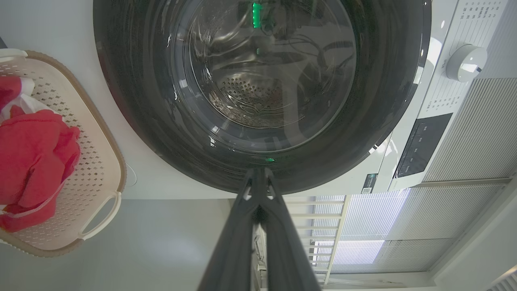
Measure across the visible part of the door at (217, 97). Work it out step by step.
Actual span: about 49.8 cm
Opposite edges: (113, 97), (406, 97)
Span in pixels = 406 - 113 = 293 px
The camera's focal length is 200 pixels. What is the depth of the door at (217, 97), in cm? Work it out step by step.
Depth = focal length * actual span / span in pixels = 200 * 49.8 / 293 = 34.0 cm
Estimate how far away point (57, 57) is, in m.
0.32
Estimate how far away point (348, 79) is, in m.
0.34
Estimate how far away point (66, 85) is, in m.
0.34
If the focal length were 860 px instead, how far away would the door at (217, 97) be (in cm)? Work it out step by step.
Depth = focal length * actual span / span in pixels = 860 * 49.8 / 293 = 146.2 cm
